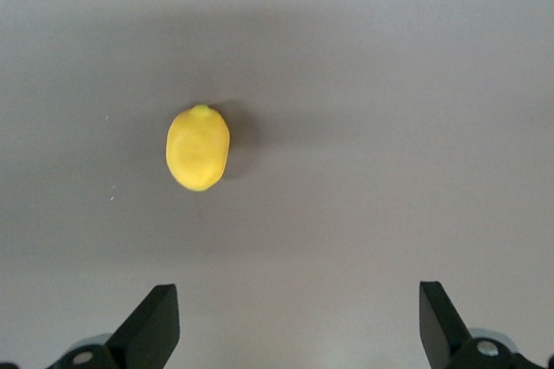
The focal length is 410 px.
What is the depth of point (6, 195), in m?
0.47
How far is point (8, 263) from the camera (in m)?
0.50
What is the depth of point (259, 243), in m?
0.50
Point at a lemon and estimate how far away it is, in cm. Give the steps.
Position in the image: (198, 148)
Edges: (190, 189), (205, 105)
Size in pixels = sqrt((205 - 190)^2 + (189 - 105)^2) = 85 px
Real size: about 8.7 cm
Depth = focal length * real size / size in pixels = 410 * 8.7 / 85 = 42.0 cm
